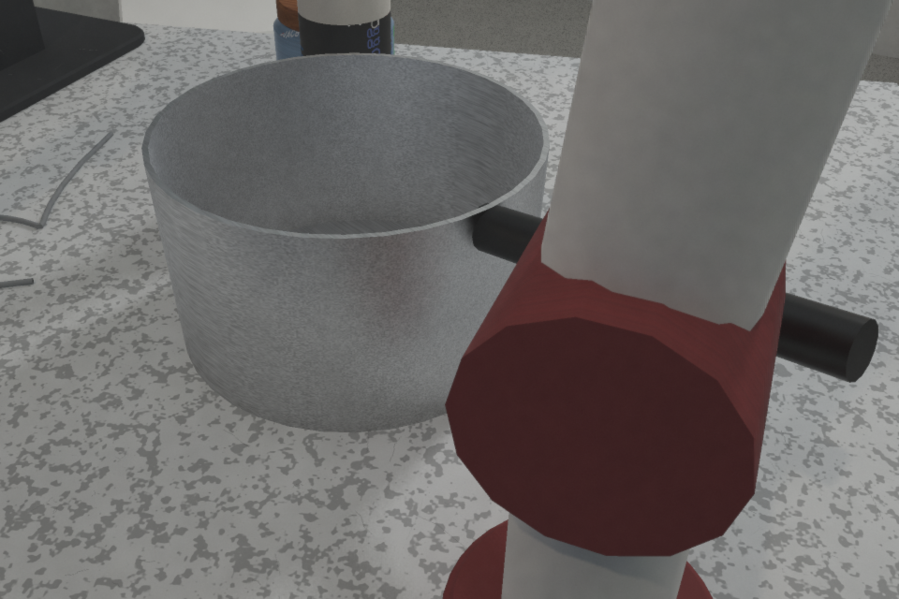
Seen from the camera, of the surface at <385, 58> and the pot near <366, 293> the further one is the surface at <385, 58>.
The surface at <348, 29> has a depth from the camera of 57.9 cm.
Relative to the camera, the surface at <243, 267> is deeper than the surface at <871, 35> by 22.1 cm.
